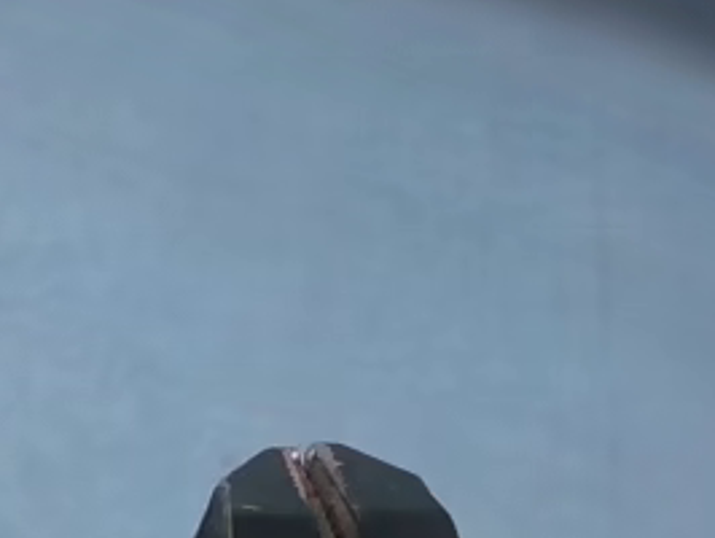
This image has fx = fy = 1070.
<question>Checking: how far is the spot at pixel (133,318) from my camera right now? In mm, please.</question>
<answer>230 millimeters</answer>
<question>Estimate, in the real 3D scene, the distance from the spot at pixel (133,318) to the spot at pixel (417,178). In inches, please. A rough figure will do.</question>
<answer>4 inches</answer>
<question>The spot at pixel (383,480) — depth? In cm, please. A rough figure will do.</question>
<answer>9 centimeters</answer>
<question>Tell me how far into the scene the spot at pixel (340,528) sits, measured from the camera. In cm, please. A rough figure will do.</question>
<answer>8 centimeters</answer>
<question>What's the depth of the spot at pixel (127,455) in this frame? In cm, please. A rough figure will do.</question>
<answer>20 centimeters</answer>
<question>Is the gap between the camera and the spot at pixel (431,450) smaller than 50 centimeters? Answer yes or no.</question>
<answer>yes</answer>
